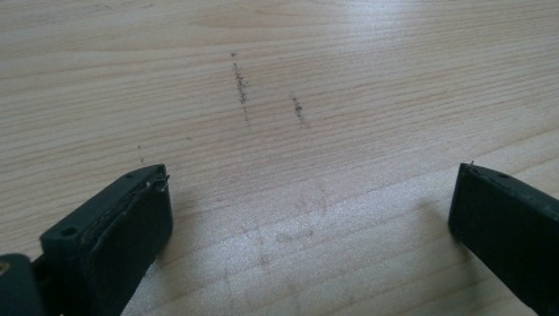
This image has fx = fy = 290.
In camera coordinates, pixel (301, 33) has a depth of 13.6 cm.
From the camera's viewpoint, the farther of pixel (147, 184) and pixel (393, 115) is pixel (393, 115).
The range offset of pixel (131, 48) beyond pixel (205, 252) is 4.2 cm.
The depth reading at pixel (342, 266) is 8.9 cm.
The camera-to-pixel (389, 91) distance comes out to 12.0 cm.
